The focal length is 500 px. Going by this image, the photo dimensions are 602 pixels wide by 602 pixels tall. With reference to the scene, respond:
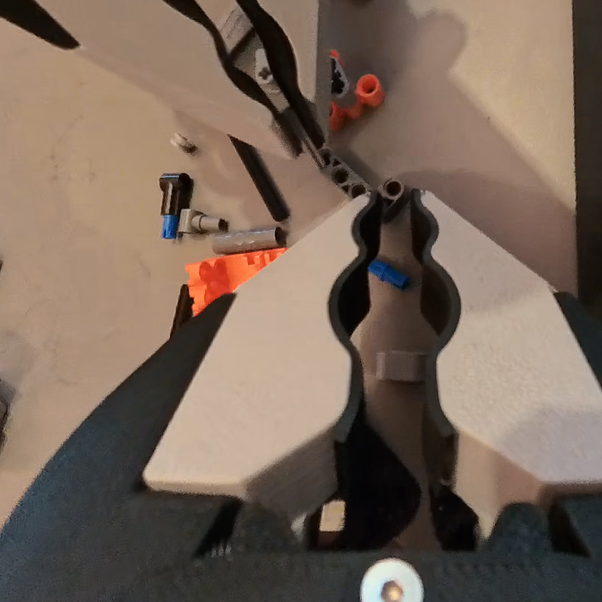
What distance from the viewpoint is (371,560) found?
54 millimetres

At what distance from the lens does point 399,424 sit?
150mm

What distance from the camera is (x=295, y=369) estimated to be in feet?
0.268

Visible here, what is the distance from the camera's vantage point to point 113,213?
8.00 inches

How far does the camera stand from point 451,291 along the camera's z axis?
9.2 cm

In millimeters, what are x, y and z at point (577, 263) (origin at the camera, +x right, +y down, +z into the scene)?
(76, -10, 125)

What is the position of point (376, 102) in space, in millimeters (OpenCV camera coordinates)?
(25, -65, 155)

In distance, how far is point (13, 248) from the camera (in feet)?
0.735

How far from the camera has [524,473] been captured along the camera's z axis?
62 mm

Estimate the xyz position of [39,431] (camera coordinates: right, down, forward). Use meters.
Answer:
(-0.092, 0.046, 0.211)

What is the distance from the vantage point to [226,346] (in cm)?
8.8

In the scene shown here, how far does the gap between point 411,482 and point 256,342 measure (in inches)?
3.32

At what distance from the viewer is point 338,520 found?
0.511ft
